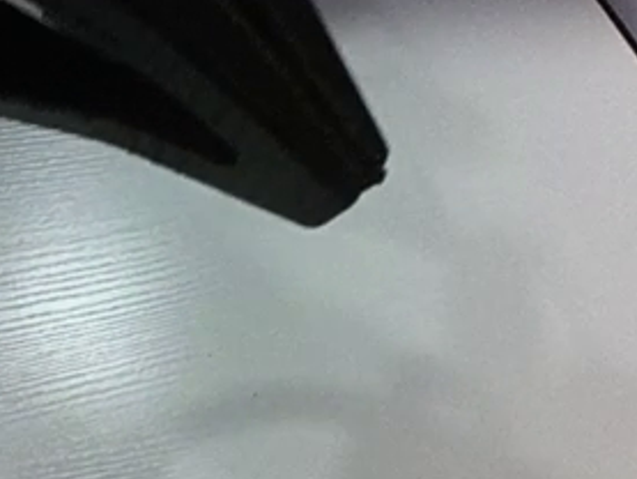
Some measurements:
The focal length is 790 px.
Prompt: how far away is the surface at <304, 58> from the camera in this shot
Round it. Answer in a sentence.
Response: The z-distance from the camera to the surface at <304, 58> is 0.09 meters.

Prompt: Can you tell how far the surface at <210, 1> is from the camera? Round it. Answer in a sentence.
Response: From where the picture was taken, the surface at <210, 1> is about 0.08 meters away.

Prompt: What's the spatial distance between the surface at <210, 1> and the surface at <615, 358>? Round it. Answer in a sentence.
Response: The distance from the surface at <210, 1> to the surface at <615, 358> is 0.42 meters.

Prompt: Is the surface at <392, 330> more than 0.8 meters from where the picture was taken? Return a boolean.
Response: false

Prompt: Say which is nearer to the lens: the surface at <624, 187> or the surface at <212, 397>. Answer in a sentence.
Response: In this photo, of the surface at <624, 187> and the surface at <212, 397>, the one closer to the camera is the surface at <212, 397>.

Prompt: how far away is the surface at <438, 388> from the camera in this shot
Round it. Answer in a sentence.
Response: The distance from the camera to the surface at <438, 388> is 0.41 meters.

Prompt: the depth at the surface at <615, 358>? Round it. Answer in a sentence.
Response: From where the picture was taken, the surface at <615, 358> is about 0.45 meters away.

